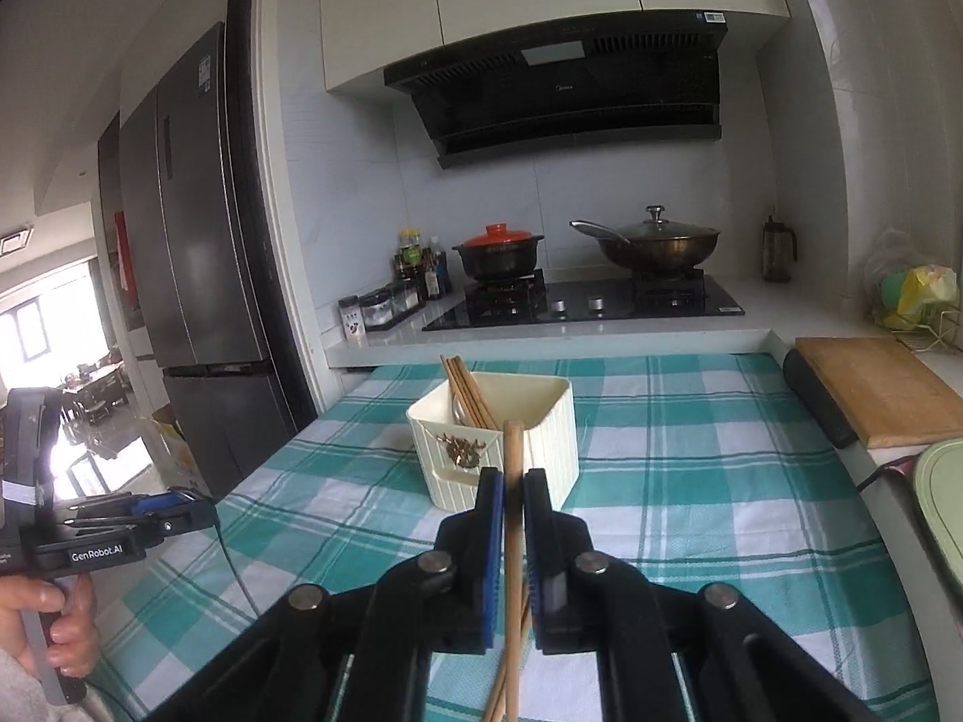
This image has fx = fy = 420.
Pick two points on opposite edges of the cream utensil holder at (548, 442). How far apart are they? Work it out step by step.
Real size ≈ 17.8 cm
Edge pixels: (414, 443), (576, 437)
Size in pixels = √((576 - 414)² + (443 - 437)²) = 162 px
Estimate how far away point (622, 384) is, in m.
0.711
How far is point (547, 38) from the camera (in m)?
0.764
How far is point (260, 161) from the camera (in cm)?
77.3
